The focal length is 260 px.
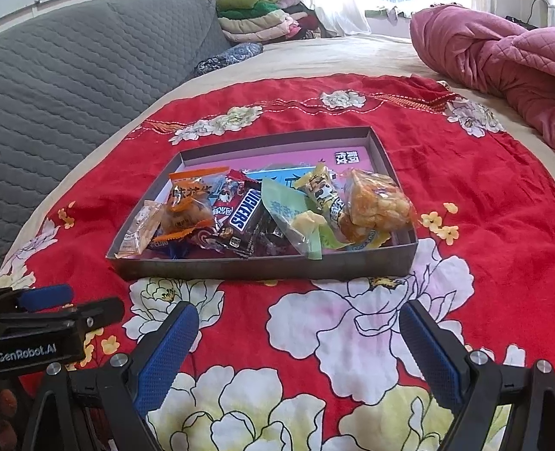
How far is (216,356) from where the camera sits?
17.8cm

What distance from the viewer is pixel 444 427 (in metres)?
0.100

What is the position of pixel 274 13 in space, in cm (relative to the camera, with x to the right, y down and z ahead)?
(-6.3, -148.8, 141.9)

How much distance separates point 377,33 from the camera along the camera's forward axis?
205.3 centimetres

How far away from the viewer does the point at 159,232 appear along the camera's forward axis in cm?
25.2

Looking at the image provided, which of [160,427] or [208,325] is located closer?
[160,427]

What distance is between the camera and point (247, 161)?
1.250 ft

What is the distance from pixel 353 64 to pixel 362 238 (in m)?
0.800

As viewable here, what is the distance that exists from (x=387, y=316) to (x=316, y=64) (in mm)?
898

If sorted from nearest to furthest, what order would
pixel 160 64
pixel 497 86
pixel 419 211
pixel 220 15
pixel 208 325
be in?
pixel 208 325
pixel 419 211
pixel 497 86
pixel 160 64
pixel 220 15

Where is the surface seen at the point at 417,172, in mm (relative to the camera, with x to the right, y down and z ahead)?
(169, -66, 283)

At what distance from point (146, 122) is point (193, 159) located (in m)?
0.366

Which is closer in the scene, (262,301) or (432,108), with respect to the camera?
(262,301)

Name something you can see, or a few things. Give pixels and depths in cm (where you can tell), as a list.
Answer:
- light green packet (298, 216): 21.2 cm
- pink quilt (540, 70)
- small pale wrapped sweet (141, 225): 24.0 cm
- grey padded headboard (68, 70)
- red flowered blanket (497, 230): 20.8 cm
- shallow grey tray (260, 265): 20.6 cm

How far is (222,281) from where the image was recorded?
0.738ft

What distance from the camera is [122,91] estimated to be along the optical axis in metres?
0.762

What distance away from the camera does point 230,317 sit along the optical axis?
0.202 m

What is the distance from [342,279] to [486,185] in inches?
9.14
